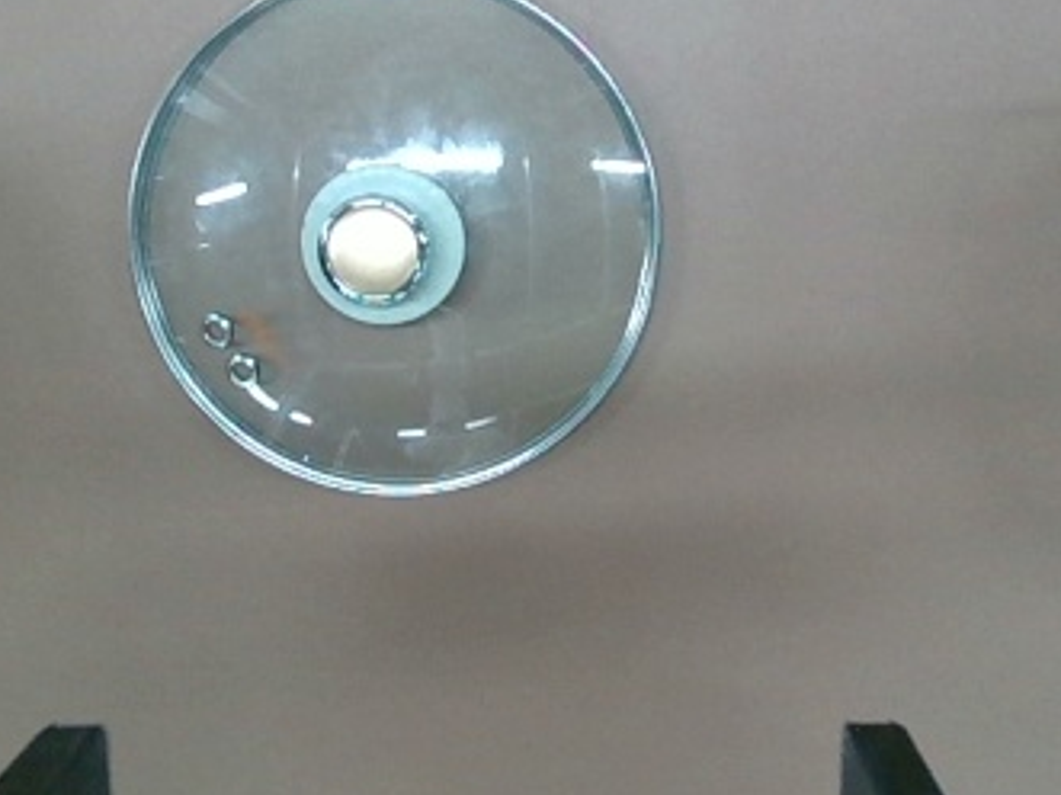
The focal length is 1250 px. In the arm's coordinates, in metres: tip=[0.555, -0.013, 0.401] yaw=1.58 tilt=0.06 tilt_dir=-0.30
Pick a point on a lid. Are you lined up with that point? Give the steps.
Lid: pixel (395, 232)
Spot straight below the gripper: (553, 287)
Offset right in the image ≈ -0.063 m
Offset up in the image ≈ 0.033 m
Image right, in the arm's axes = (cos(yaw), sin(yaw)) = (cos(1.58), sin(1.58)) = (-0.009, 1.000)
Image up, in the arm's axes = (-sin(yaw), cos(yaw)) = (-1.000, -0.009)
Move = offset right · image right + offset up · image up = -0.063 · (-0.009, 1.000) + 0.033 · (-1.000, -0.009) = (-0.032, -0.063) m
Target = tip + move = (0.555, -0.013) + (-0.032, -0.063) = (0.523, -0.076) m
Distance to move = √((-0.032)² + (-0.063)²) = 0.071 m
Lined up (within 0.02 m)? 0.071 ≥ 0.02, so no
